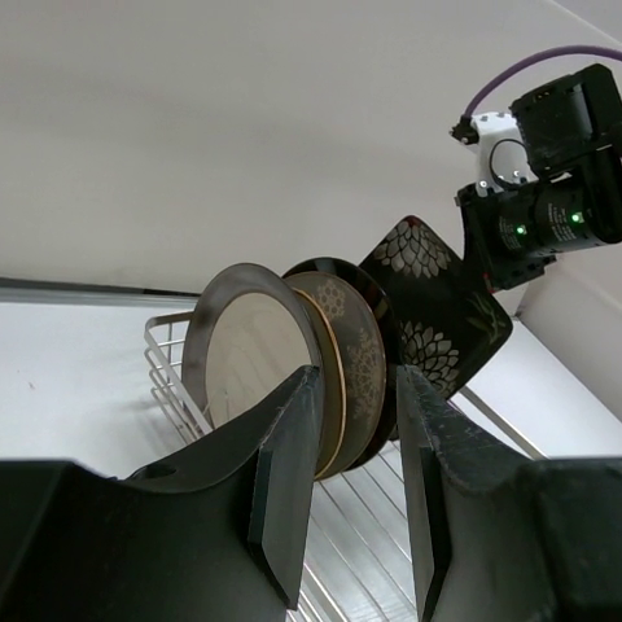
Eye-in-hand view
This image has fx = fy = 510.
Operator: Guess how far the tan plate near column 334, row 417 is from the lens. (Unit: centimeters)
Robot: 42.3 centimetres
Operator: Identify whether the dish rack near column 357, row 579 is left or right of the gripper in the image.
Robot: left
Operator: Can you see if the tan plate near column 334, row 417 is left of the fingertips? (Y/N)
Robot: Y
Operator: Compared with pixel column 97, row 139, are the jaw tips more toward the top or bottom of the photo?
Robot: bottom
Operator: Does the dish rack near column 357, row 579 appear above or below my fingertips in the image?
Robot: below
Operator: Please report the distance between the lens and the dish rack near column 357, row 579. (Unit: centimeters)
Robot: 46.3 centimetres
